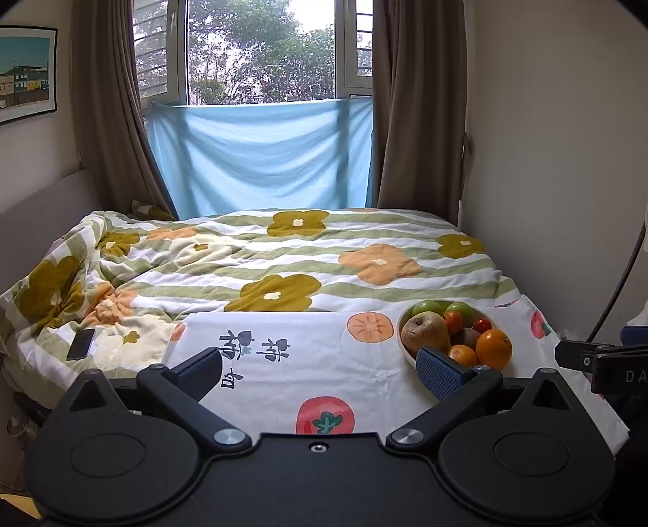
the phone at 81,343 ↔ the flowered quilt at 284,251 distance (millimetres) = 806
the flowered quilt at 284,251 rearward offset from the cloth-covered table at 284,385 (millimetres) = 734
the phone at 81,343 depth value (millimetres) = 695
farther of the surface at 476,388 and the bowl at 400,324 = bowl at 400,324
